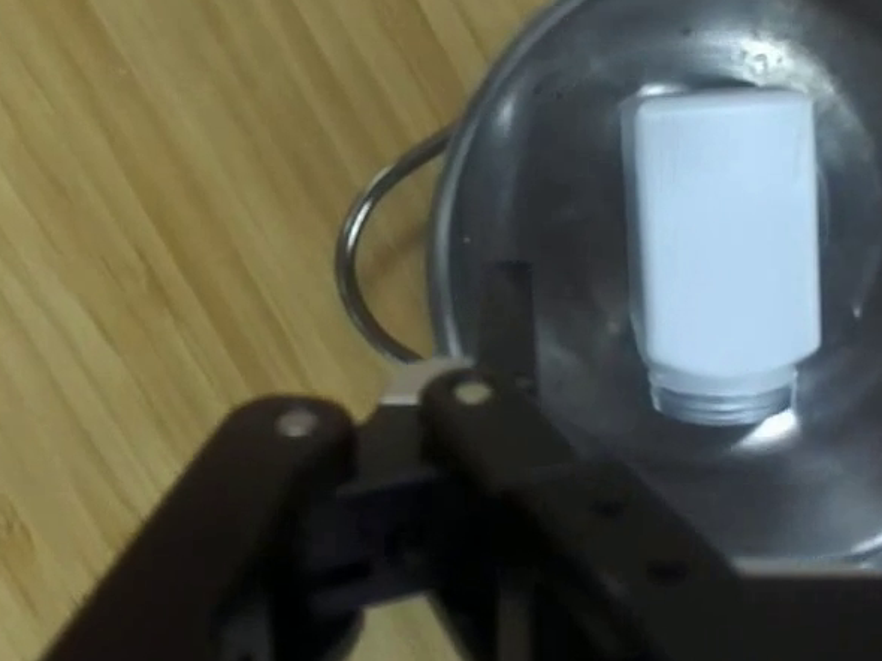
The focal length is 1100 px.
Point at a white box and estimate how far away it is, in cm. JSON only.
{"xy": [727, 231], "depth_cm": 20.0}
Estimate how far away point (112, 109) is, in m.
0.243
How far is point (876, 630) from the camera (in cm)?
8.8
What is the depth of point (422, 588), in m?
0.120
